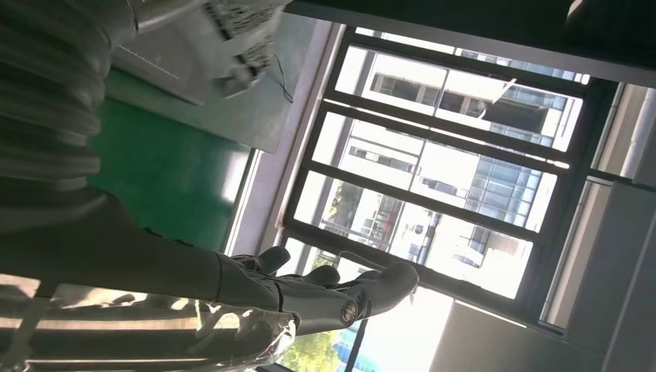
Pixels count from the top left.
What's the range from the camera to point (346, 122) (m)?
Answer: Approximately 2.553m.
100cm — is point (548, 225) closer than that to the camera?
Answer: No.
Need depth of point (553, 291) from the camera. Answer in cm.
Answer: Approximately 205.3cm.
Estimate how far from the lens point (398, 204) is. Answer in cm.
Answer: Approximately 237.9cm.
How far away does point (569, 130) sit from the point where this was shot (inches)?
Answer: Approximately 83.8in.
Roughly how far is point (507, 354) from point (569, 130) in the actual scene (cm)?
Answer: Approximately 145.9cm.
